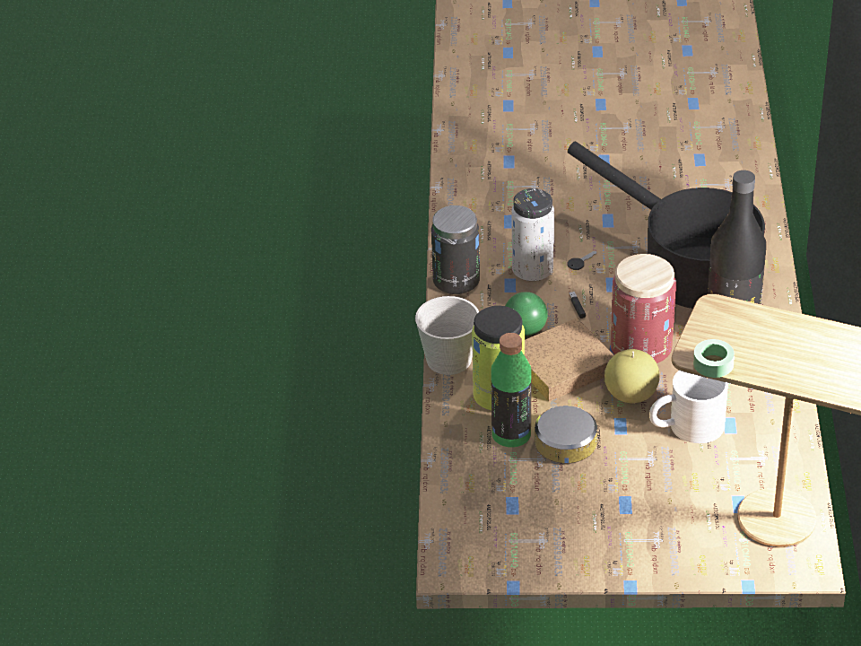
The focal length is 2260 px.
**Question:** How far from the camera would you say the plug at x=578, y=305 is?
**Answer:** 10.8 ft

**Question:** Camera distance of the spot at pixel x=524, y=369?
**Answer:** 9.9 ft

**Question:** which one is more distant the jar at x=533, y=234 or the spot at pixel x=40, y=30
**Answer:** The spot at pixel x=40, y=30

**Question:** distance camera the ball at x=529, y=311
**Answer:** 10.6 ft

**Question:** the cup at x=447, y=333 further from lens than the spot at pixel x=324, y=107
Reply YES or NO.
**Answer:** NO

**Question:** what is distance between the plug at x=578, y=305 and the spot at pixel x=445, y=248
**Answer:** 0.7 ft

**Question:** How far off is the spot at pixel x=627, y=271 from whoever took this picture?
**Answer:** 10.3 ft

